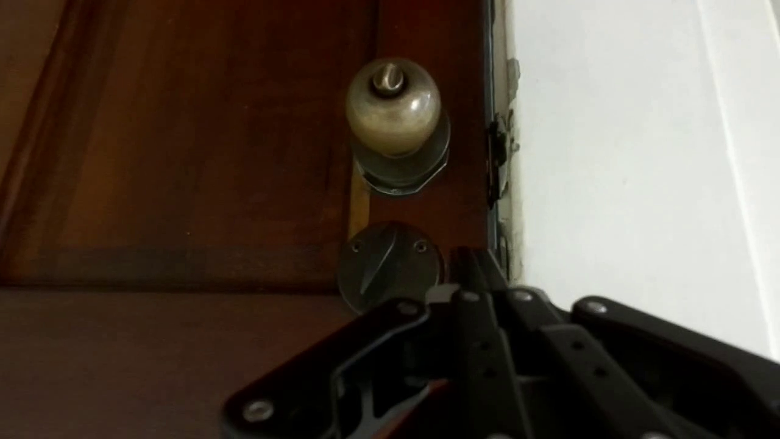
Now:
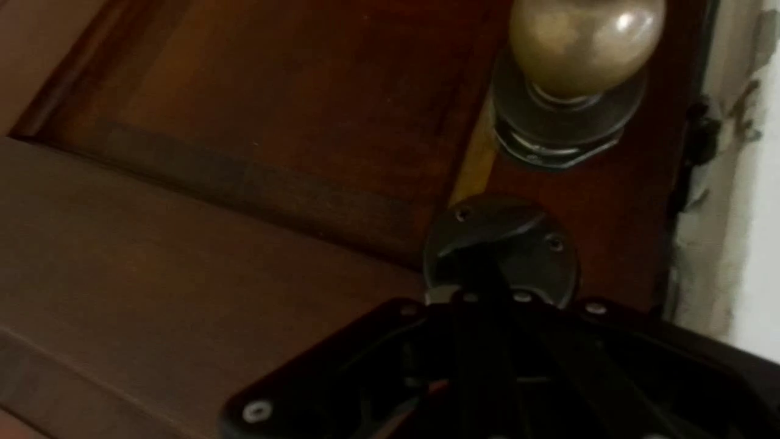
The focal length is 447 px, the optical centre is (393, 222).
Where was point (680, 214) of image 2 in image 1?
[498, 201]
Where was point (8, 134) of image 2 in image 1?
out of view
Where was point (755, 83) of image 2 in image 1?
[511, 111]
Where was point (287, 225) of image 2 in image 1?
[234, 289]
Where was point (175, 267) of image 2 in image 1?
[155, 350]
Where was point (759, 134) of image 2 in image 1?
[518, 146]
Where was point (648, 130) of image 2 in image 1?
[464, 150]
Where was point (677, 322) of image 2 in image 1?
[511, 274]
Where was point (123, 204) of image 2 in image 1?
[93, 315]
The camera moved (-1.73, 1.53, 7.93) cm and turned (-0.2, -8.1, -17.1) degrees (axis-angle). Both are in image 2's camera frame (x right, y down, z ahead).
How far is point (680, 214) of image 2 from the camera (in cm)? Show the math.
Same point in image 1: (498, 201)
Lens distortion: small
Corrected for the turn = (498, 201) rotated by (0.2, 8.1, 17.1) degrees = (568, 241)
Parallax in x = 568 − 680 = -112 px
Pixels from centre = 568 − 393 = 175 px
Depth = (focal length × move right − pixels from centre × move ahead) / parallax = (447 × (-1.73) − 175 × 7.93) / (-112) = (-773.31 − 1387.75) / (-112) = -2161.06 / (-112) = 19.3 cm
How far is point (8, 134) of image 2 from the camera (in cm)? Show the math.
Same point in image 1: out of view, so can't triangulate
Estimated depth ≈ 28.8 cm
